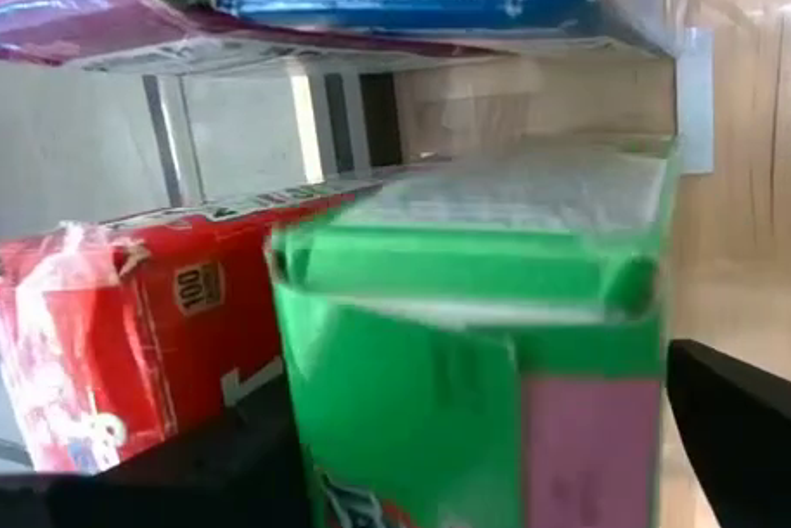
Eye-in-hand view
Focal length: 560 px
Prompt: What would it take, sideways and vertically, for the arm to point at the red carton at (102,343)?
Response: Translate 55 millimetres left and 23 millimetres up.

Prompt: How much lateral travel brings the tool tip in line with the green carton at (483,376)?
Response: 9 millimetres left or so.

